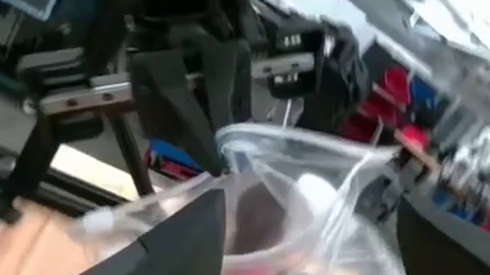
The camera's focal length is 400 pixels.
| fingertip-to-bag seen at (298,206) distance | 7.3 centimeters. |
